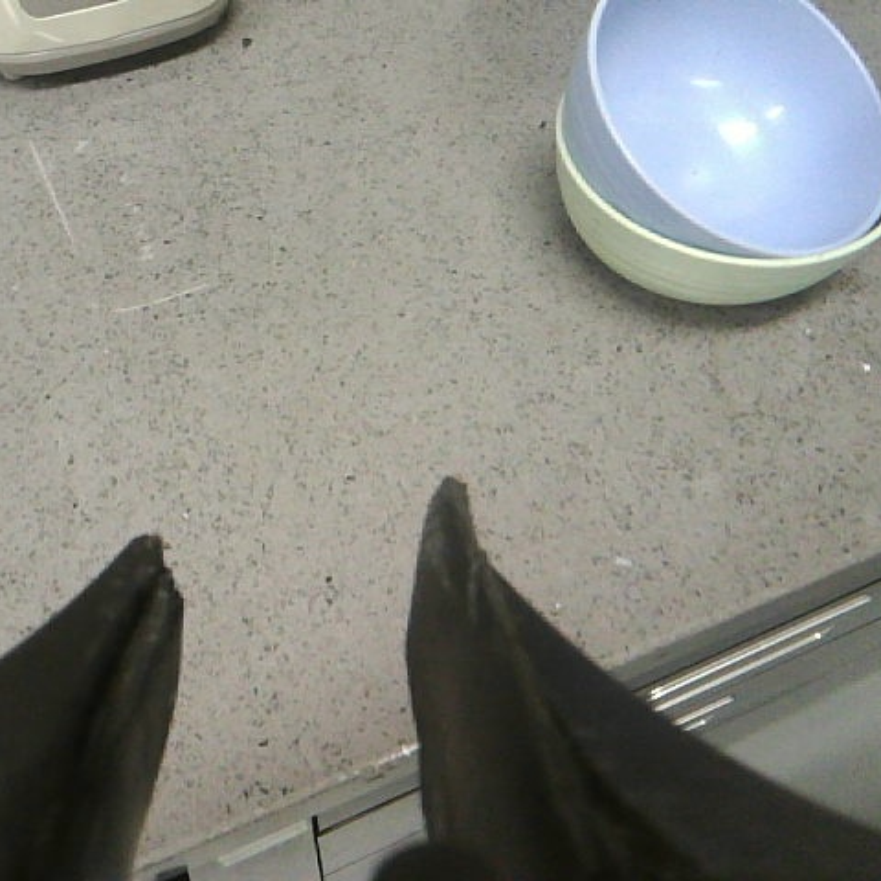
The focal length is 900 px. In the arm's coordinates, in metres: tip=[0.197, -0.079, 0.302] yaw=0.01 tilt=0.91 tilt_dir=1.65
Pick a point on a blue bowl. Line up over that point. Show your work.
Blue bowl: at (725, 120)
Going straight down, the gripper lands at: (343, 839)
Gap right in the image ~ 0.169 m
Gap up in the image ~ 0.280 m
Image right, in the arm's axes = (cos(yaw), sin(yaw)) = (cos(0.01), sin(0.01)) = (1.000, 0.010)
Image up, in the arm's axes = (-sin(yaw), cos(yaw)) = (-0.010, 1.000)
Move = gap right * image right + gap up * image up = 0.169 * (1.000, 0.010) + 0.280 * (-0.010, 1.000) = (0.166, 0.282) m
Goal = tip + move = (0.197, -0.079) + (0.166, 0.282) = (0.363, 0.203) m
Length of the move = sqrt(0.166**2 + 0.282**2) = 0.327 m
Lined up already (within 0.02 m)? 0.327 >= 0.02, so no
